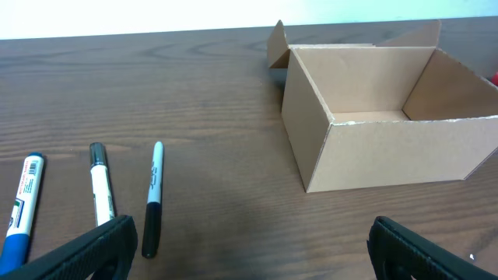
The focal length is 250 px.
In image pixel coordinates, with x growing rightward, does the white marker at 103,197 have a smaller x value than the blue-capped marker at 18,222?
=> No
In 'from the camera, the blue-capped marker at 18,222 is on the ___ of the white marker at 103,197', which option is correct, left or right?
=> Left
